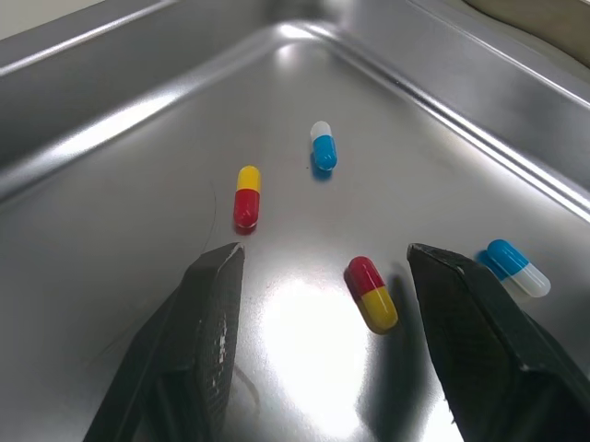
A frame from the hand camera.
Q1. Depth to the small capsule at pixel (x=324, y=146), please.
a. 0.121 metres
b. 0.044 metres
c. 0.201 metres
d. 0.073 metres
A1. a

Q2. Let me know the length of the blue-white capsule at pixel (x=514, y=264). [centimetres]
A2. 2.1 centimetres

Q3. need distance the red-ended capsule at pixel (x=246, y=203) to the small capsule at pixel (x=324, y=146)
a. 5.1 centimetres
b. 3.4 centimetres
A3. b

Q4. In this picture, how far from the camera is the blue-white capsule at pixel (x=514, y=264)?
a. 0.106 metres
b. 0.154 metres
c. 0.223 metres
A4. a

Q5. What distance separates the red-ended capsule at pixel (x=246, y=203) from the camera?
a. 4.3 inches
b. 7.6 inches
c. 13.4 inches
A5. a

